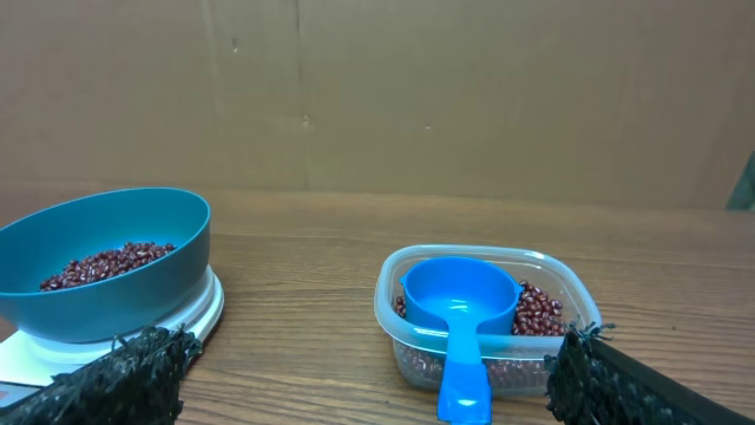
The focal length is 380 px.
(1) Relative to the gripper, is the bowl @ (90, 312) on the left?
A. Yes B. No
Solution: A
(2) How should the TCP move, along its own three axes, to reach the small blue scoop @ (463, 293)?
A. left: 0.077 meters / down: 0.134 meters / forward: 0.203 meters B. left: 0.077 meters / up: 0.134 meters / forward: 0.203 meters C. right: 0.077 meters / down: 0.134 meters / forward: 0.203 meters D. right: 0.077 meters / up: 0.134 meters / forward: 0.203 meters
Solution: C
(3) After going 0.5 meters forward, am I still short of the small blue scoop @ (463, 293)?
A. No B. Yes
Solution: A
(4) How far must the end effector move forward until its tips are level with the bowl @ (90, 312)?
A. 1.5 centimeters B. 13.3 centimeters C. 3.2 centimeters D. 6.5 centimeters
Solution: B
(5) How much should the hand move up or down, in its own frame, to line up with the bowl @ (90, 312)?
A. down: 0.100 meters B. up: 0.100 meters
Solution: A
